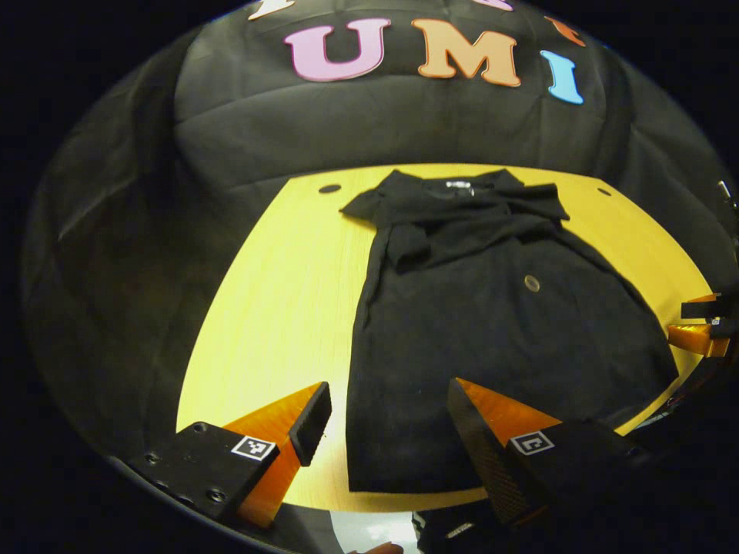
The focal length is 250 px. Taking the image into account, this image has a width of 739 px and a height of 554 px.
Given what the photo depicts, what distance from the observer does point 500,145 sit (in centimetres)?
53.5

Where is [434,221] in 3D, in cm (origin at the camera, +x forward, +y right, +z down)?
(30.3, 8.4, -8.3)

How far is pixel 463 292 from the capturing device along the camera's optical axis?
24.4cm

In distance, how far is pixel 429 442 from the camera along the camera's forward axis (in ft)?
0.453

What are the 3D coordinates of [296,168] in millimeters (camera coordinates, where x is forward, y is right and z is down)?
(665, -229, -379)

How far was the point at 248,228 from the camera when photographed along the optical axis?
802mm

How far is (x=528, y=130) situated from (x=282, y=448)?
845 mm

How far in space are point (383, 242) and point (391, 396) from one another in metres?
0.197

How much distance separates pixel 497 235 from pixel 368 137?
53.0cm

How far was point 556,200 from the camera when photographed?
30.0 cm

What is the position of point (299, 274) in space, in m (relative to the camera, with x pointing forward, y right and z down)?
(0.308, -0.090, -0.004)

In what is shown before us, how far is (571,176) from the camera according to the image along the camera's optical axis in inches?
20.12

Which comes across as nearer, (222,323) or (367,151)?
(222,323)

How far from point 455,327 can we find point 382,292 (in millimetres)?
91

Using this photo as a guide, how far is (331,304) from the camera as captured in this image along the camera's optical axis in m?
0.264

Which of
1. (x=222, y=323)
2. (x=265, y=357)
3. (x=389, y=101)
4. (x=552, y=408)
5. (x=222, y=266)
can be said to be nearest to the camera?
(x=552, y=408)

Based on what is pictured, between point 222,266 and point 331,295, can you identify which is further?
point 222,266

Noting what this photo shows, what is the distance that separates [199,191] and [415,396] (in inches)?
36.20

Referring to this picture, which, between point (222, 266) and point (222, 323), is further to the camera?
point (222, 266)

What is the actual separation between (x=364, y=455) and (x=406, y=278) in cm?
20.7

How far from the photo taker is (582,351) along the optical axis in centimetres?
16.1

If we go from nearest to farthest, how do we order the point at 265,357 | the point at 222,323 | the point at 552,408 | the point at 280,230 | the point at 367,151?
the point at 552,408 < the point at 265,357 < the point at 222,323 < the point at 280,230 < the point at 367,151

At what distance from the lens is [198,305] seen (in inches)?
22.89
